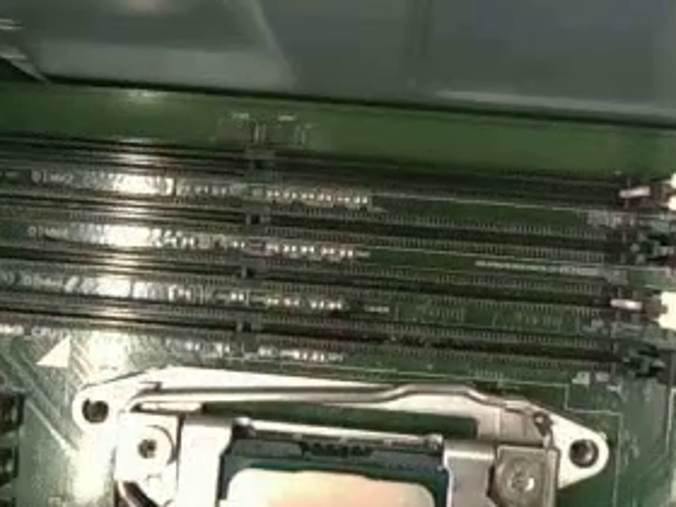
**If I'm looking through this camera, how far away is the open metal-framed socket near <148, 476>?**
18.6 centimetres

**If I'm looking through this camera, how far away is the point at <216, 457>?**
18.1 centimetres

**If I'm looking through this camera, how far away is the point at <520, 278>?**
18.3 centimetres

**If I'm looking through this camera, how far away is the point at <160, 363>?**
18.8 centimetres

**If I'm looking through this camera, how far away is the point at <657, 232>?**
17.3 centimetres

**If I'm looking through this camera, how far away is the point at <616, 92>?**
16.4 centimetres

